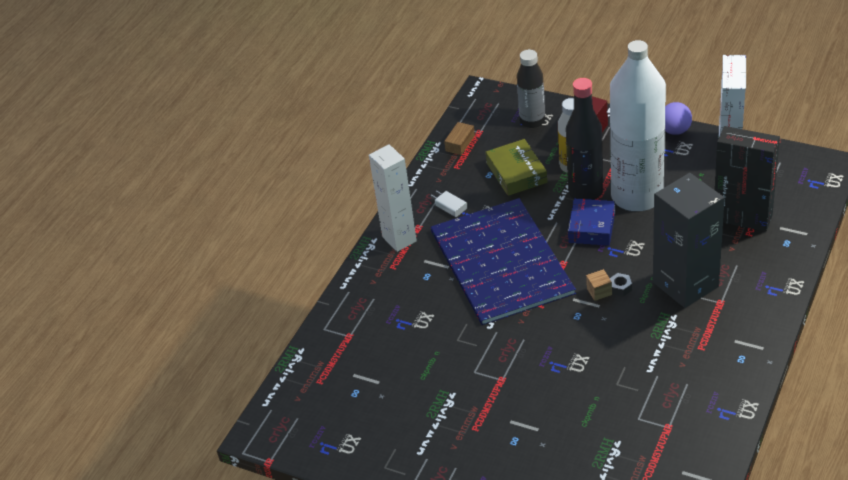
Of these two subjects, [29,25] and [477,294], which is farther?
[29,25]

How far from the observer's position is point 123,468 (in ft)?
10.232

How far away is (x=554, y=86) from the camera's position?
154.01 inches

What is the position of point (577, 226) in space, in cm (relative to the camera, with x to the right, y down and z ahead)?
(25.3, -2.2, 236.4)

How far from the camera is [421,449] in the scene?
2105mm

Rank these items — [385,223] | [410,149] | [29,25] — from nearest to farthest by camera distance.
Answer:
[385,223]
[410,149]
[29,25]

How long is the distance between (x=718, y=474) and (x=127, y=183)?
7.212ft

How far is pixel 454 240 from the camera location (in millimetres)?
2395

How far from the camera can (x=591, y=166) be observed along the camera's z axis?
2393 mm

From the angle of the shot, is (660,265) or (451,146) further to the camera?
(451,146)

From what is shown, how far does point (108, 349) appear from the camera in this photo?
3.377 meters

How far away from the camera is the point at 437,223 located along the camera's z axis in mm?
2445

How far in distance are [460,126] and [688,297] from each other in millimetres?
572

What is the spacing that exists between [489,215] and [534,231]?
0.087 metres

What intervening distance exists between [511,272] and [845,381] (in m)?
1.108

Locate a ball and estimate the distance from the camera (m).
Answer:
(677, 118), 2.506 m

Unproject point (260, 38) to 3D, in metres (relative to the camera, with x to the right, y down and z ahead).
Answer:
(-0.479, -0.590, 4.209)

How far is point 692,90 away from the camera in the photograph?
384.1 cm
